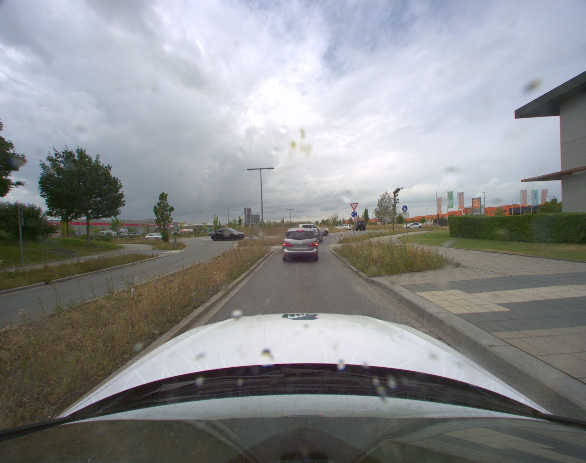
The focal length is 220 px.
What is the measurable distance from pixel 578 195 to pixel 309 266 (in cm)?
1825

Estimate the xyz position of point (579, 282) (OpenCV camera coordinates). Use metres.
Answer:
(5.63, 1.04, 4.36)

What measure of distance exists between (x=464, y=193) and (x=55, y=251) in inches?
2958

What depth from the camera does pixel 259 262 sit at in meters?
9.86

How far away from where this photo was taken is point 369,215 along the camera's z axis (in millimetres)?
75564

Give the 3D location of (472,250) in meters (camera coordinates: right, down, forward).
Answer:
(7.82, 0.90, 9.76)

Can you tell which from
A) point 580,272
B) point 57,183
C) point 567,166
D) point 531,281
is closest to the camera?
point 531,281

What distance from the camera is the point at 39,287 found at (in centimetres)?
754

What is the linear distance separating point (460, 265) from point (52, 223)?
2945cm

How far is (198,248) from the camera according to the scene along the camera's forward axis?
20251mm

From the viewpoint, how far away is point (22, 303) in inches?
214

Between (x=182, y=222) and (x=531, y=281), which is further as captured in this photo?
(x=182, y=222)

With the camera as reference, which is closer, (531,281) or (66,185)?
(531,281)

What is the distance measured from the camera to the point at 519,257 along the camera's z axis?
7448 millimetres

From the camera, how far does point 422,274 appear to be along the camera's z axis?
6.11 metres

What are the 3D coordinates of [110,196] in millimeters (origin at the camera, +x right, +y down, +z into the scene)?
(-15685, -2814, 18456)

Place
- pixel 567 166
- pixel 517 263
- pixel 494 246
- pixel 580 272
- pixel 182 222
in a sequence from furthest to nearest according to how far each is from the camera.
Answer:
pixel 182 222
pixel 567 166
pixel 494 246
pixel 517 263
pixel 580 272

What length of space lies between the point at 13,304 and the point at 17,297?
118cm

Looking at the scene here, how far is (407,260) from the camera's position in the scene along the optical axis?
7.03 metres

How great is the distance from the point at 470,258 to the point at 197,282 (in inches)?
357

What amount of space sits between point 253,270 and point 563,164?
2122 centimetres

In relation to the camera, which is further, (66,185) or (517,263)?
(66,185)

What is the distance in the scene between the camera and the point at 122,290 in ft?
17.6
